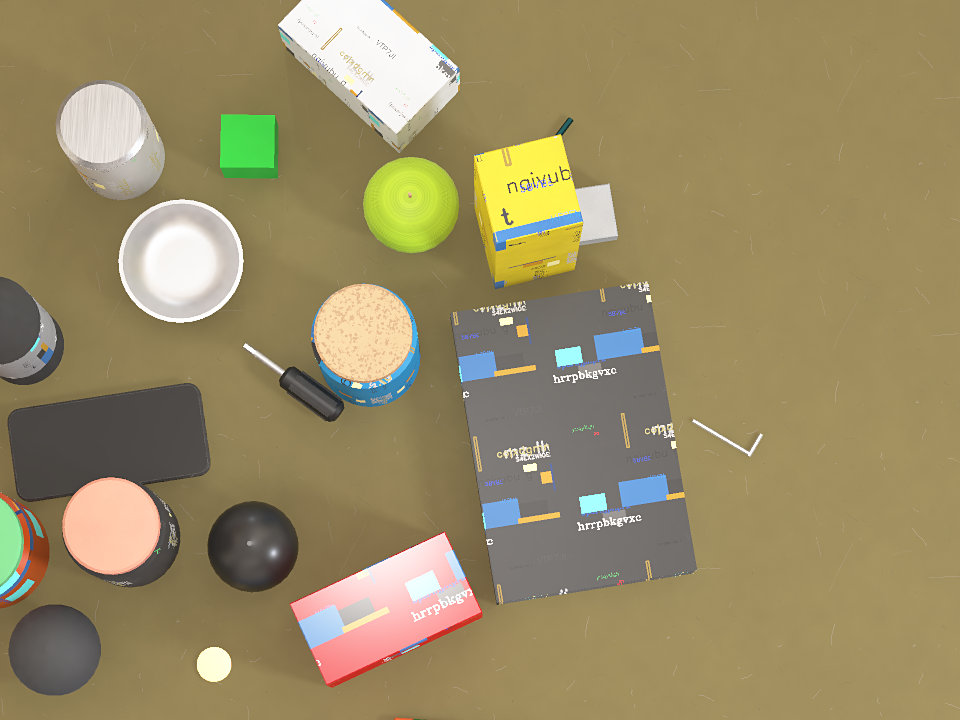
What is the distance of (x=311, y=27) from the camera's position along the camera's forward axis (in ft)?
6.942

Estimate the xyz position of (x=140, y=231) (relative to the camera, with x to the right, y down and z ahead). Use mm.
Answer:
(-255, -97, 2153)

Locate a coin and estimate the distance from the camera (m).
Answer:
(214,664), 2.120 m

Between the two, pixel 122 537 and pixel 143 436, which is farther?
pixel 143 436

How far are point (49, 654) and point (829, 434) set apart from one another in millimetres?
598

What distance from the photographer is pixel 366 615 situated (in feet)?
6.724

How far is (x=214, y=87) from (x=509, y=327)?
0.968 ft

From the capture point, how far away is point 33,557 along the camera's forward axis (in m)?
2.057

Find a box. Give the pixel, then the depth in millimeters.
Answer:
(372, 63), 2112 millimeters

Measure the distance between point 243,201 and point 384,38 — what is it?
0.554 ft

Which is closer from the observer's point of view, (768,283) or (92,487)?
(92,487)

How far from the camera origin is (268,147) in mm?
2134

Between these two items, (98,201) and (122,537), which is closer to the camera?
(122,537)

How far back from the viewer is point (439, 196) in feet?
6.917

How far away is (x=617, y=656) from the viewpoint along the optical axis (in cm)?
212.3

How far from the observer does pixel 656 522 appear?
2.105 m

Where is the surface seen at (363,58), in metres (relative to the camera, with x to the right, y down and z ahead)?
(-0.086, -0.222, 2.113)

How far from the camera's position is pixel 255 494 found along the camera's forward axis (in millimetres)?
2139

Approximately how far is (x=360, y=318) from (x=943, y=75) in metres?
0.502
